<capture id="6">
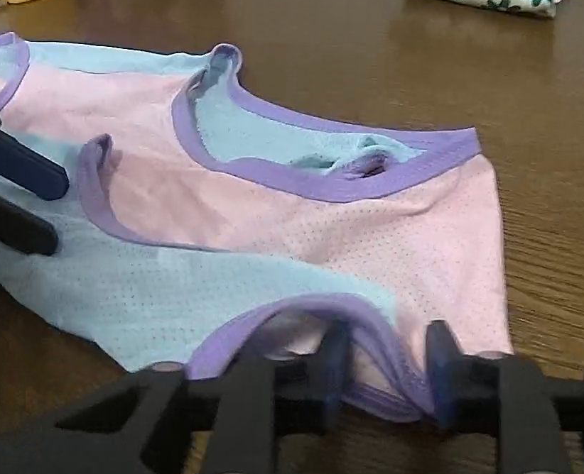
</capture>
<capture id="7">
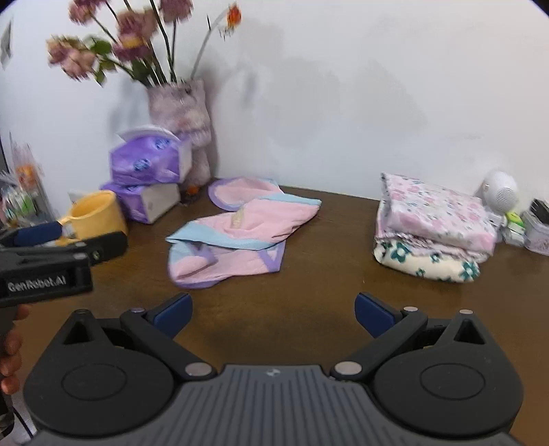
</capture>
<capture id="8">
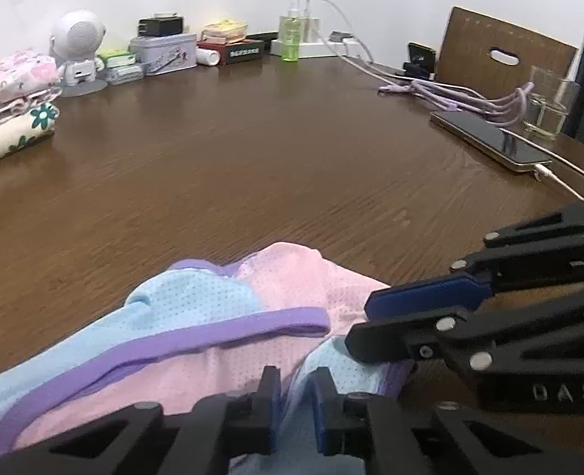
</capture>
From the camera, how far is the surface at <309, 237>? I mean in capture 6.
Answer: approximately 206 mm
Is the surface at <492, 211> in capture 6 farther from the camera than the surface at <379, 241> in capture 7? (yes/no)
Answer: no
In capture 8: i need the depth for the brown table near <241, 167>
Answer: approximately 345 mm
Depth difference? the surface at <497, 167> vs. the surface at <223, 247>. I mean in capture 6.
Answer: approximately 42 mm
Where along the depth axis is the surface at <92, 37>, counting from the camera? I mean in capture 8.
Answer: approximately 515 mm
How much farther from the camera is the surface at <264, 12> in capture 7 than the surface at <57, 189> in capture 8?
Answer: 69 mm
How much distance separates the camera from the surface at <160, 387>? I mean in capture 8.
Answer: approximately 159 mm
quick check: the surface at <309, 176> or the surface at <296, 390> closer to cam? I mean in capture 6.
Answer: the surface at <296, 390>
